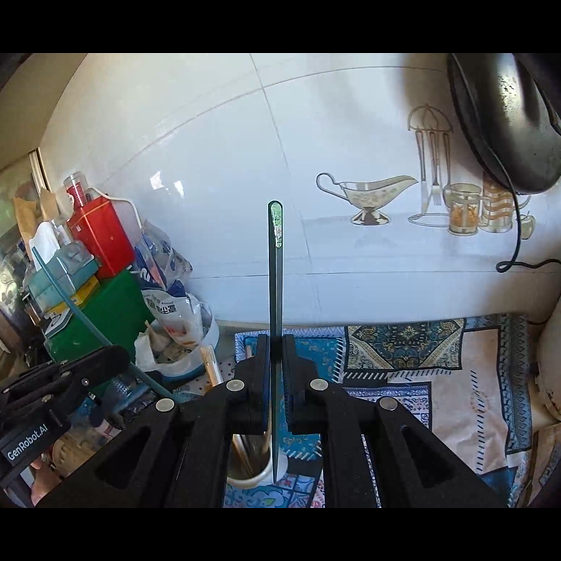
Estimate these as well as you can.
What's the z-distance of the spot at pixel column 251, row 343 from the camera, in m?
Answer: 0.49 m.
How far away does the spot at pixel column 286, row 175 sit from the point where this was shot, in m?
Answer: 0.28 m.
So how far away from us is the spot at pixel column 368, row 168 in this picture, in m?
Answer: 0.24 m.
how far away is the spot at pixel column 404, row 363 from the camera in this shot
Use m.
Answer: 0.36 m.
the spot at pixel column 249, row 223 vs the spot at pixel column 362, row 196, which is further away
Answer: The spot at pixel column 249, row 223.
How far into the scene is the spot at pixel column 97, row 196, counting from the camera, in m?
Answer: 0.38 m.
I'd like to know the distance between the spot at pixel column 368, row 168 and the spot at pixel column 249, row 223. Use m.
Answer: 0.20 m.
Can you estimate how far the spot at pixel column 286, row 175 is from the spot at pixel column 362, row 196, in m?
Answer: 0.11 m.
